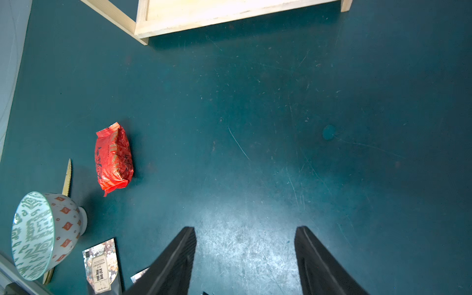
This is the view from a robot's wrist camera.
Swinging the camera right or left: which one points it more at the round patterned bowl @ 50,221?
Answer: left
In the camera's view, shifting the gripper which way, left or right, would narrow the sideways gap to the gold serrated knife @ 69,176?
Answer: left
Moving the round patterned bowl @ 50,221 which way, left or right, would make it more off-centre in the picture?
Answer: left
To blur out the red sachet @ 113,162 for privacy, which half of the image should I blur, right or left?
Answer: left
